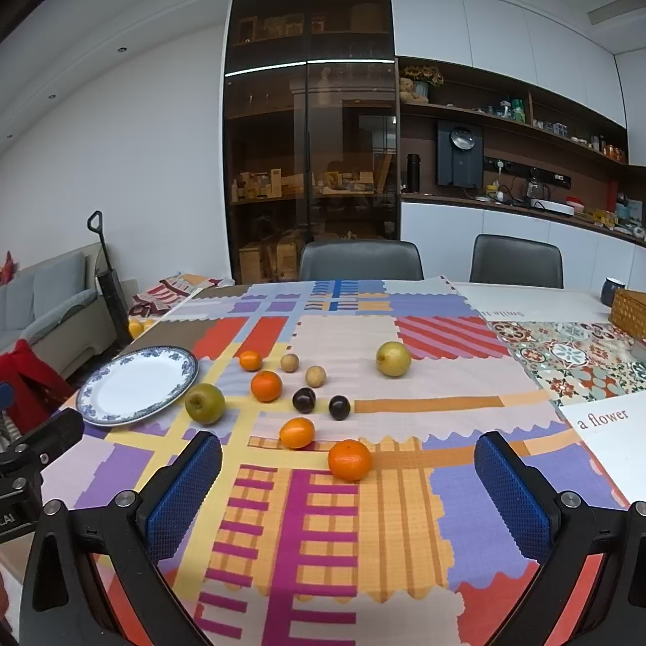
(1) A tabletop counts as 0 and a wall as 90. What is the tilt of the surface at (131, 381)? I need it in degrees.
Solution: 2
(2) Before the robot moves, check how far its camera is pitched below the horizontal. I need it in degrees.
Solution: 23
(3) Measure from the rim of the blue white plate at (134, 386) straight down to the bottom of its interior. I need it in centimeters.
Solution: 1.1
